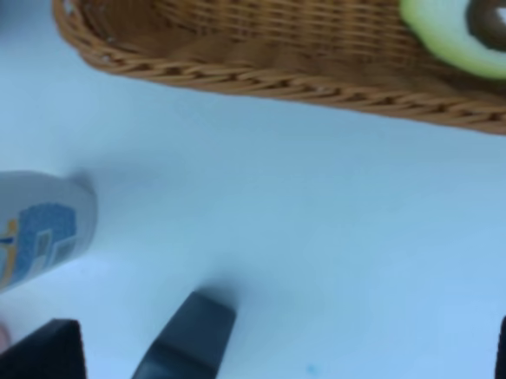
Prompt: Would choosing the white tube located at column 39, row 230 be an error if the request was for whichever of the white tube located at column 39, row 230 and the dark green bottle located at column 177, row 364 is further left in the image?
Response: no

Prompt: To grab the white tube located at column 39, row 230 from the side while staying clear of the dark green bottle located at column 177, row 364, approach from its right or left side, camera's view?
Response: left

